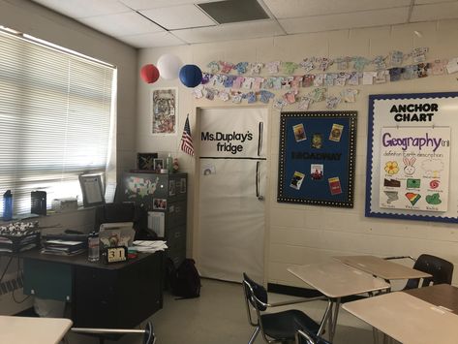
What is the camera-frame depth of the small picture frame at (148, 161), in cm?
447.7
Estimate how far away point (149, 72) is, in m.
3.92
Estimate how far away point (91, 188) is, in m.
4.04
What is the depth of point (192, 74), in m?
3.84
